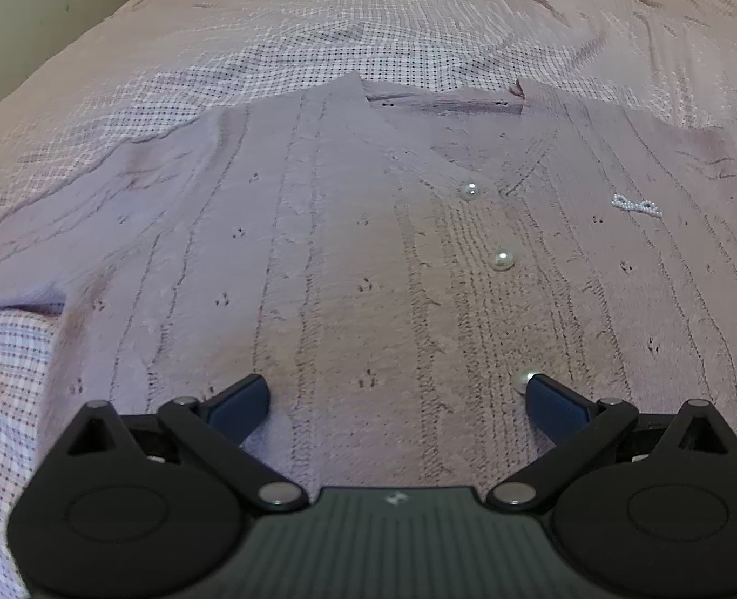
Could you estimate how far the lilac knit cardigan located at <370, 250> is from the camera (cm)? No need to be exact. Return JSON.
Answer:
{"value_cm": 21}
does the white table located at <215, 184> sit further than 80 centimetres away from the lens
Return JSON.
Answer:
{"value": null}
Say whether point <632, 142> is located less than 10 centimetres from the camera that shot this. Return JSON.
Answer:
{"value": false}
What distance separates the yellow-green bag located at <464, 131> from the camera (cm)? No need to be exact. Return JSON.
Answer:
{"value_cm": null}
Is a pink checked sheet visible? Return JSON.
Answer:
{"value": true}
